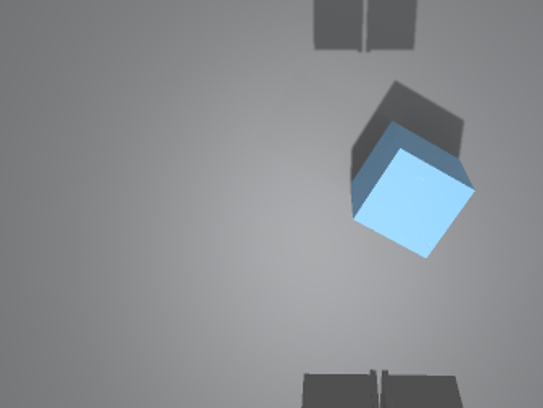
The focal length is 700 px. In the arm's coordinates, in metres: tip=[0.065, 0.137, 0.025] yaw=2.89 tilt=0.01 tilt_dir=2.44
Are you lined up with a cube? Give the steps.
Cube: at (410, 191)
Where the gripper would land: (356, 191)
Gap right in the picture ≈ 0.014 m
Gap up in the picture ≈ 0.012 m
Picture right, in the arm's axes = (cos(yaw), sin(yaw)) = (cos(2.89), sin(2.89)) = (-0.969, 0.249)
Picture up, in the arm's axes = (-sin(yaw), cos(yaw)) = (-0.249, -0.969)
Move = gap right × picture right + gap up × picture up = 0.014 × (-0.969, 0.249) + 0.012 × (-0.249, -0.969) = (-0.017, -0.008) m
Target = tip + move = (0.065, 0.137) + (-0.017, -0.008) = (0.048, 0.129) m
Length of the move = √((-0.017)² + (-0.008)²) = 0.019 m
Lined up (within 0.02 m)? 0.019 < 0.02, so yes
